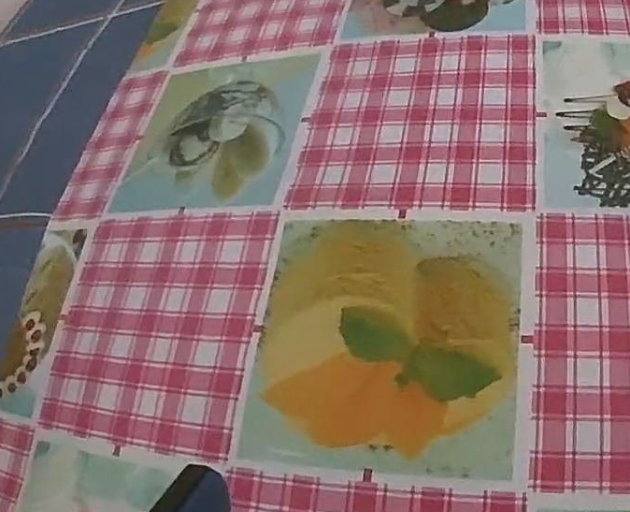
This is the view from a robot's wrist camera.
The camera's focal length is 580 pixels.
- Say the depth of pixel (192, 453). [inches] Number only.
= 9.4
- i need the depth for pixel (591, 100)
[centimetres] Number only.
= 26.6
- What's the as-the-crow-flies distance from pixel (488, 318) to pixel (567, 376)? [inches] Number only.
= 1.6
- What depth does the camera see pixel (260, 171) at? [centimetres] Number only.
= 30.8
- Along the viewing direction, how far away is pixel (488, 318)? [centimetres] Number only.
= 22.6
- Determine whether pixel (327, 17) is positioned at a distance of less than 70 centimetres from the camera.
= Yes.
